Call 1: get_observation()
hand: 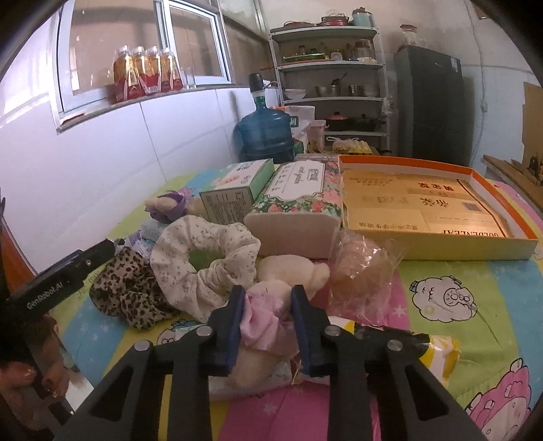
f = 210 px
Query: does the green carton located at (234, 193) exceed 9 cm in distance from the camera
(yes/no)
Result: Yes.
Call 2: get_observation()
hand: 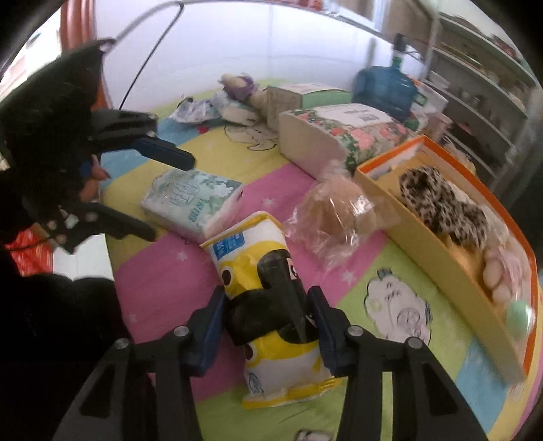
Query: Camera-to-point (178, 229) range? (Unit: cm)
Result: 14.1
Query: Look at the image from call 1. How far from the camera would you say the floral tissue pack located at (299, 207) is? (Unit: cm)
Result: 17.2
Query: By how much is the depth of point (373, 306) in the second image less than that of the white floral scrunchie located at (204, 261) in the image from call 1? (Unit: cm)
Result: 5.9
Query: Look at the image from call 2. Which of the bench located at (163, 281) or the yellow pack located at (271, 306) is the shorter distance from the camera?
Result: yellow pack
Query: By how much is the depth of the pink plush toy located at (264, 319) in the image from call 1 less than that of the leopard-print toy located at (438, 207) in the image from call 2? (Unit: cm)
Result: 3.5
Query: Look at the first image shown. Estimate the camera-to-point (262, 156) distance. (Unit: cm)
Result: 98.1
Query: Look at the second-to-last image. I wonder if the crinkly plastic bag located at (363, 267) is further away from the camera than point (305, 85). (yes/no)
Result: No.
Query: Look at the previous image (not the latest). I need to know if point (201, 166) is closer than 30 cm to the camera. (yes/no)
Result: No.
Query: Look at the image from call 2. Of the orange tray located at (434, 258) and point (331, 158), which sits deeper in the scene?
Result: point (331, 158)
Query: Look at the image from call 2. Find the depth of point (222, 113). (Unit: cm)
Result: 23.0
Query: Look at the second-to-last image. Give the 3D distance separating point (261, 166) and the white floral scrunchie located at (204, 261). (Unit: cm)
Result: 12.9
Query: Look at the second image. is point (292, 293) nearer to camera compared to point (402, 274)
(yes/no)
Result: Yes.
